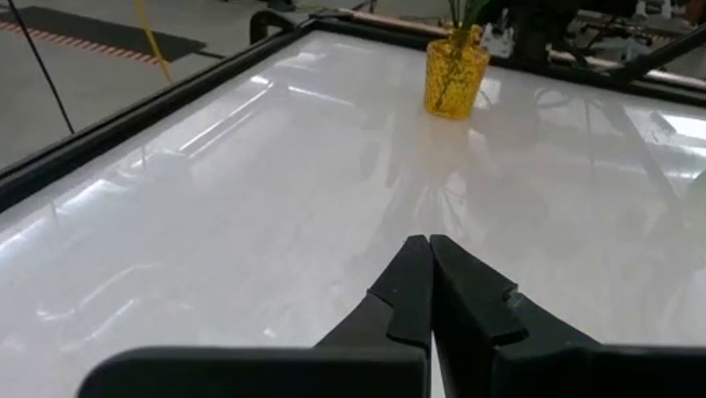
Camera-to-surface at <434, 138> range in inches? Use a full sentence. Relative to the camera, the surface at <434, 138> sits at a depth of 18.7 inches.
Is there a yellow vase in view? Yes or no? Yes
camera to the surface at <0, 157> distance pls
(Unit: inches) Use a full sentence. Relative to the camera, the surface at <0, 157> sits at a depth of 76.4 inches.
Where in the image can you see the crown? This photo doesn't show any crown.
